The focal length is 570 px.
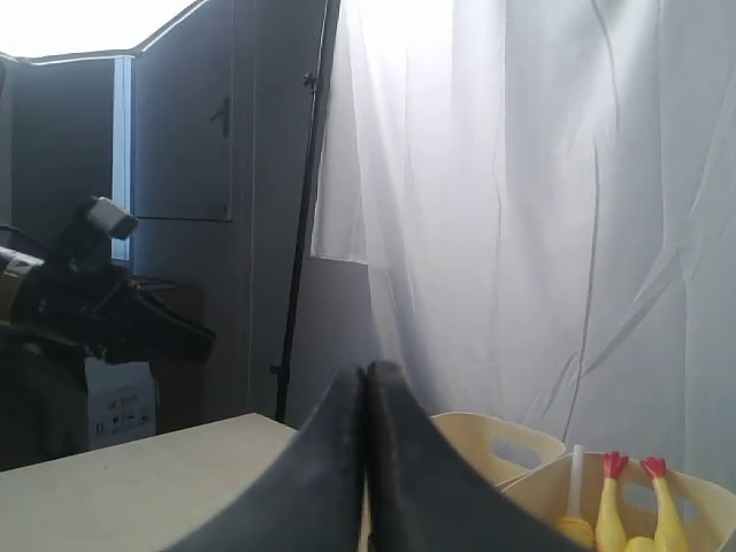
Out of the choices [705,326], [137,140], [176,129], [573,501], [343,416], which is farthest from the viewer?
[137,140]

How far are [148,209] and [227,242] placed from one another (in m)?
0.568

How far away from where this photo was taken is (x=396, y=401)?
96 mm

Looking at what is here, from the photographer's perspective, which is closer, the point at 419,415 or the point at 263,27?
the point at 419,415

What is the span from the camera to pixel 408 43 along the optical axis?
114.7cm

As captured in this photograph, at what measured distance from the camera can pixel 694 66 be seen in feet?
2.471

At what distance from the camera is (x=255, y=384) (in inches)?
66.27

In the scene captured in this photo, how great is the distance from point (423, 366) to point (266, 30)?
1.081 meters

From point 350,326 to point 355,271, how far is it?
0.439ft

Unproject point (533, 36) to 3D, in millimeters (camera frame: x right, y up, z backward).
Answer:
(271, 351, -928)

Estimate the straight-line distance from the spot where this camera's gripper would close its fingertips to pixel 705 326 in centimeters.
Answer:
76.2

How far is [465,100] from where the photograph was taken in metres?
1.029

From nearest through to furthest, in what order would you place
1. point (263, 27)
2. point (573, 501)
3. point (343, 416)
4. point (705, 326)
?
point (343, 416)
point (573, 501)
point (705, 326)
point (263, 27)

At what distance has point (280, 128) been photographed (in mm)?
1585

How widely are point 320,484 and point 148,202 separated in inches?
89.65

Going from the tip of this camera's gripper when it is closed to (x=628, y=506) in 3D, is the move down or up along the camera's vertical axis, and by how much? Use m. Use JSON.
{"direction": "down", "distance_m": 0.256}

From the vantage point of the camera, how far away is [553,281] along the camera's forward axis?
885mm

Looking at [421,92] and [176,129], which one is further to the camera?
[176,129]

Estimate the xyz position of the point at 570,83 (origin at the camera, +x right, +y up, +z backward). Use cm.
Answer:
(31.6, 26.0, -87.9)

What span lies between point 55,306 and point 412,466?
382 millimetres

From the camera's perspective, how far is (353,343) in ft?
4.468

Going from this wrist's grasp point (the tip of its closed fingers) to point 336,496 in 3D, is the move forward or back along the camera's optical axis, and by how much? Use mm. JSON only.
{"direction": "back", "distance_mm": 50}

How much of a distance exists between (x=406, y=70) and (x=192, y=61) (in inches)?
41.88

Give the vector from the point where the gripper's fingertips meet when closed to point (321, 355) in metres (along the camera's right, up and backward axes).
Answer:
(-0.113, -0.234, -1.325)

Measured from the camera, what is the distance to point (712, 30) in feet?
2.424

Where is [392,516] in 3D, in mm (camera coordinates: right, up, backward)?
(3, -32, -68)

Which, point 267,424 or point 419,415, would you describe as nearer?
point 419,415
